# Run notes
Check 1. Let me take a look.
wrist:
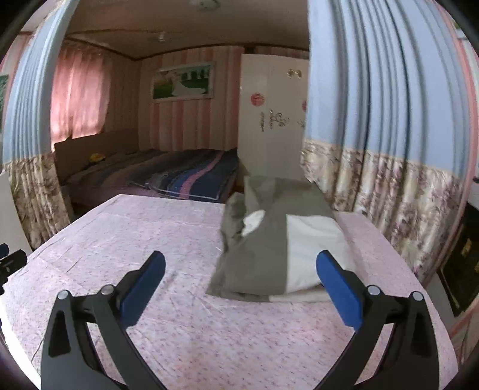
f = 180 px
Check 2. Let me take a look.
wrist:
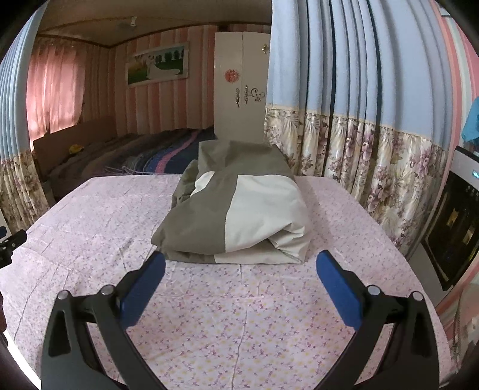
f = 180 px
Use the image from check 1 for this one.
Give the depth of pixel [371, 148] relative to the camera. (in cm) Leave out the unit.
52.9
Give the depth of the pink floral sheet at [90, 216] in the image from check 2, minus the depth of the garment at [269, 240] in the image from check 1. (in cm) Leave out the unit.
6.6
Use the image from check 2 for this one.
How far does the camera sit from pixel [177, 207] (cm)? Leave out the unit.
28.6
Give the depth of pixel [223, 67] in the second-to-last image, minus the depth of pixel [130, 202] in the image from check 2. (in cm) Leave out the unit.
226.6
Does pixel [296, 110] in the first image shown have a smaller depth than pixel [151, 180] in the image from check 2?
no
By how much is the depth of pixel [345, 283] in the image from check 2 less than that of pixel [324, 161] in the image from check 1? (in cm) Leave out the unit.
49.8
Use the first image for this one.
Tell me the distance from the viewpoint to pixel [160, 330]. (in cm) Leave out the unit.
20.1
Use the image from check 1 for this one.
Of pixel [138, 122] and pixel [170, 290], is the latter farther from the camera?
no
